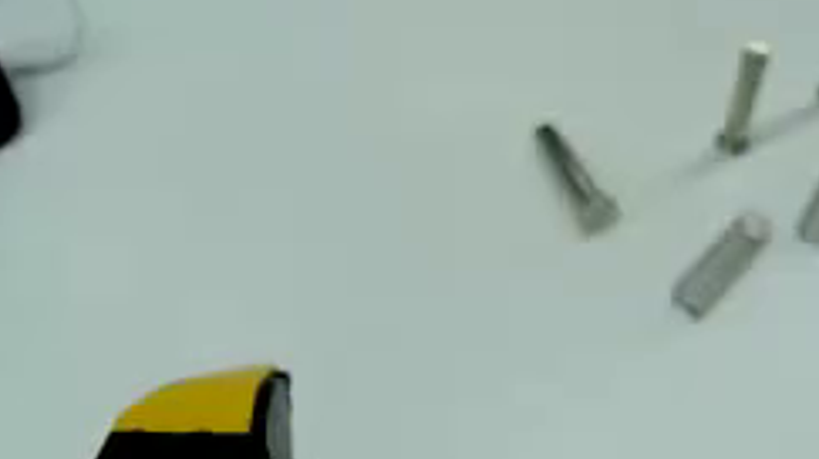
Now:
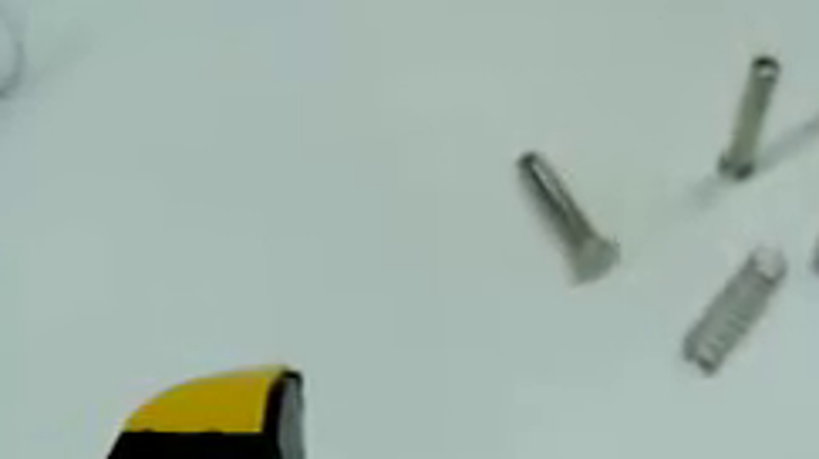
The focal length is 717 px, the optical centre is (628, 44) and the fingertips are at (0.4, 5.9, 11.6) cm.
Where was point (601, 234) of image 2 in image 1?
[606, 194]
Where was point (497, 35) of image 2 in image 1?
[517, 23]
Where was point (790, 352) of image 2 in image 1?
[778, 310]
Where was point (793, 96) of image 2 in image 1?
[787, 83]
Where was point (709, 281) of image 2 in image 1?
[699, 239]
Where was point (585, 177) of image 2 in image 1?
[592, 145]
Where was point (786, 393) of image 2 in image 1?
[768, 342]
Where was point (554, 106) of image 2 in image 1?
[566, 85]
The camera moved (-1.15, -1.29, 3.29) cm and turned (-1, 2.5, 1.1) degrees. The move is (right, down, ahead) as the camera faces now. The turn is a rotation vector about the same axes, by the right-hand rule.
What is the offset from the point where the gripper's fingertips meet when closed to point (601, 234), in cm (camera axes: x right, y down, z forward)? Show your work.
Same point in image 1: (606, 194)
Lens distortion: small
Without the rotation = (606, 194) rotated by (1, -2.5, -1.1) degrees = (578, 182)
Parallax in y = 182 - 234 = -52 px
Pixels from centre = 182 - 44 = 138 px
Depth = (focal length * move down - pixels from centre * move ahead) / parallax = (717 * (-1.29) - 138 * 3.29) / (-52) = (-924.93 - 454.02) / (-52) = -1378.95 / (-52) = 26.5 cm
Right of the camera ≈ -1.0 cm
Down from the camera ≈ 7.2 cm
Offset = (right, down, depth) - fingertips = (-1.0, 7.2, 26.5) - (0.4, 5.9, 11.6) = (-1.4, 1.3, 14.9) cm
Between the fingers? no
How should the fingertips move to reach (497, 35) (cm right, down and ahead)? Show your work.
Same point in image 1: (517, 23)
Lens distortion: small
Without the rotation = (517, 23) rotated by (1, -2.5, -1.1) degrees = (484, 13)
Parallax in y = 13 - 35 = -22 px
Pixels from centre = 13 - 44 = -31 px
Depth = (focal length * move down - pixels from centre * move ahead) / parallax = (717 * (-1.29) - (-31) * 3.29) / (-22) = (-924.93 - (-101.99)) / (-22) = -822.94 / (-22) = 37.4 cm
Right of the camera = (x - centre x) * depth / focal length = (497 - 628) * 37.4 / 717 = -6.8 cm
Down from the camera = (y - centre y) * depth / focal length = (35 - 44) * 37.4 / 717 = -0.5 cm
Offset = (right, down, depth) - fingertips = (-6.8, -0.5, 37.4) - (0.4, 5.9, 11.6) = (-7.2, -6.4, 25.8) cm
Between the fingers? no
